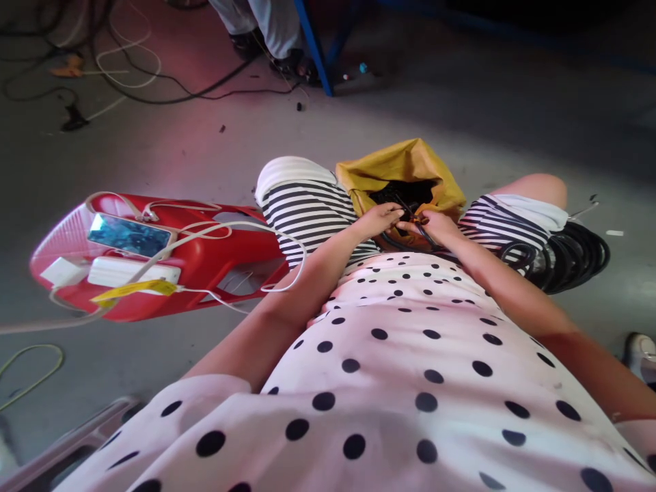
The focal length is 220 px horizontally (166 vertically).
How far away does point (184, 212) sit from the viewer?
0.568 meters

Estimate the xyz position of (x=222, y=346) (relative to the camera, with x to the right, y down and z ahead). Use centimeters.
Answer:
(-10.2, 13.4, 25.1)

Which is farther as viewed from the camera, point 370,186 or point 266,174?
point 370,186

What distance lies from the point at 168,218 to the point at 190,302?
9.84 inches

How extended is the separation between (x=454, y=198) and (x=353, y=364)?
62.4cm

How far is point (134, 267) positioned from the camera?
1.602 ft

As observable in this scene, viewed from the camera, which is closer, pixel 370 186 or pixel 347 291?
pixel 347 291

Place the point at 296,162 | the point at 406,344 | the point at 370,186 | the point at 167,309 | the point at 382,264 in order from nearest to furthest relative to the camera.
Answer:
the point at 406,344, the point at 382,264, the point at 296,162, the point at 167,309, the point at 370,186

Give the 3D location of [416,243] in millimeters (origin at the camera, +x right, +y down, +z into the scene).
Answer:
(265, -8, 606)

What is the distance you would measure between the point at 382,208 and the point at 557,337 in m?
0.357

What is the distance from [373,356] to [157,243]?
1.607 feet

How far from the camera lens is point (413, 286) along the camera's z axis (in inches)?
11.24

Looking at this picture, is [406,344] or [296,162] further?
[296,162]

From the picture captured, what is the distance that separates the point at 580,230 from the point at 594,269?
0.795 ft

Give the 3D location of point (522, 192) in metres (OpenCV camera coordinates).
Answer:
(0.375, -0.137, 0.344)

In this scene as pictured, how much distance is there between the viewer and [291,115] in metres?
0.945

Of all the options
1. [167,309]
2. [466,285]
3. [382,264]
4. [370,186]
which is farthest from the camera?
[370,186]

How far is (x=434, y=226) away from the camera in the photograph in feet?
1.240

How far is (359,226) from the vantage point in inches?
15.52

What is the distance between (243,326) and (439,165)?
65.8 centimetres

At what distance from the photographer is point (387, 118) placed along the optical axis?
858 mm

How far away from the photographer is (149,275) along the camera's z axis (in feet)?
1.563

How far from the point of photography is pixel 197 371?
0.736 ft
